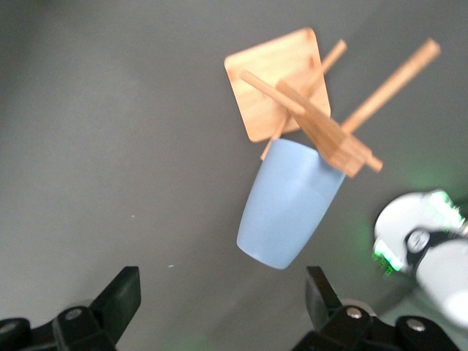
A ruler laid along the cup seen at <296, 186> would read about eleven centimetres.
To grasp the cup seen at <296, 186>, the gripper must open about seven centimetres.
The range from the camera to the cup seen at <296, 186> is twenty-four centimetres.
